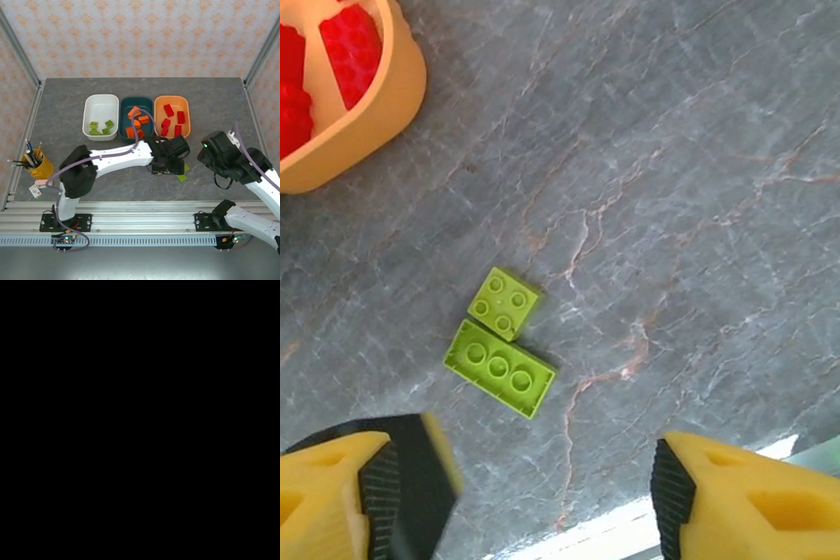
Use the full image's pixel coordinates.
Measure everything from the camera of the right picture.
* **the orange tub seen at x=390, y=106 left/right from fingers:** Left 8 cm
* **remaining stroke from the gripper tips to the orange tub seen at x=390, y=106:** 24 cm
